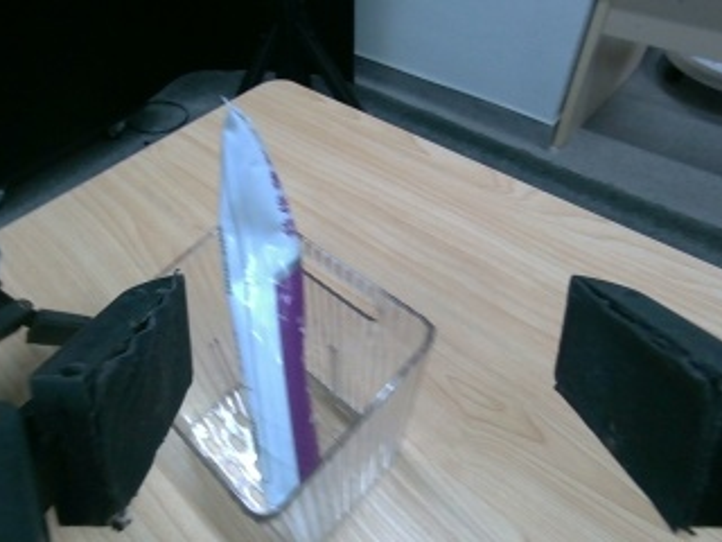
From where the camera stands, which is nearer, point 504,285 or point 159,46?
point 504,285

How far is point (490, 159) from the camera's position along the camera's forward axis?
1.438m

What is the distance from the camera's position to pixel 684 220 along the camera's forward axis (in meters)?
1.231

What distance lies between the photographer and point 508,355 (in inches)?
12.12

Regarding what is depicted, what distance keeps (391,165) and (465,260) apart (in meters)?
0.122

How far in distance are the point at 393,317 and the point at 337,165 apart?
0.868ft

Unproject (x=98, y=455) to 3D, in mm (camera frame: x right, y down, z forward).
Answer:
(-34, 24, 62)

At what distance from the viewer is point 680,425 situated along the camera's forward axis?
70 mm

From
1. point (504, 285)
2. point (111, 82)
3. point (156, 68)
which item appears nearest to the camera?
point (504, 285)

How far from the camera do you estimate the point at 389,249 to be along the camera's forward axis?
1.209ft

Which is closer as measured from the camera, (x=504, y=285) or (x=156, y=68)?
(x=504, y=285)

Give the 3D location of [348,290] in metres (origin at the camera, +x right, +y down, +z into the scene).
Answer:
(-0.006, 0.008, 0.213)

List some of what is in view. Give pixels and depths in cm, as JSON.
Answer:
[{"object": "packet", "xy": [265, 328], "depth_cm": 20.6}]

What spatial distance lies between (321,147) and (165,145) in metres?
0.152

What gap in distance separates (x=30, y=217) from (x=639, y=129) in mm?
1576

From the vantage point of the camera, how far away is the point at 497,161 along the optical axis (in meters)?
1.431

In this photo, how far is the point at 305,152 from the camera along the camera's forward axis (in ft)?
1.474

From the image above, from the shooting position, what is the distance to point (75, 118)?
54.68 inches
